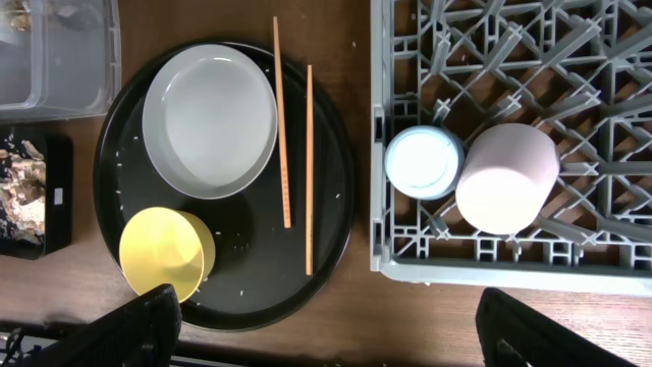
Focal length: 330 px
How far in front of the tool tip does the spot at (423, 161) sit along the gripper's pointing direction, ignoring sideways offset? Roughly is fine. Answer in a sentence. To be level with the spot at (423, 161), the gripper must still advance 18 centimetres.
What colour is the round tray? Black
Would you say the spot at (423, 161) is left or right of the gripper? Answer in a sentence. Relative to the end effector, the spot at (423, 161) falls on the right.
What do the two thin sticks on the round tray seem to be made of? Wood
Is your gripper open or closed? Open
